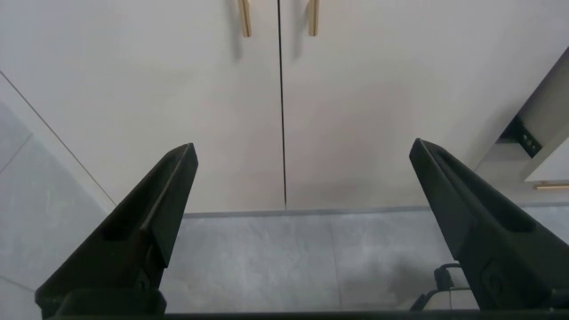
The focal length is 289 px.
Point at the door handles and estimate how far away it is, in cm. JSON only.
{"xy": [244, 18], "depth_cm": 32.0}
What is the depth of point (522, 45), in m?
0.39
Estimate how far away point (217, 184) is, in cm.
58.9
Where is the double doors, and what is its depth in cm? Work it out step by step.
Position in the image: (357, 106)
Edges: (31, 105), (521, 105)
Size in pixels = 521 - 31 = 490 px
Real size ≈ 77.1 cm
Distance = focal length · real size / size in pixels = 289 · 77.1 / 490 = 45.5 cm
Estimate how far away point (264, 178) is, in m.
0.58
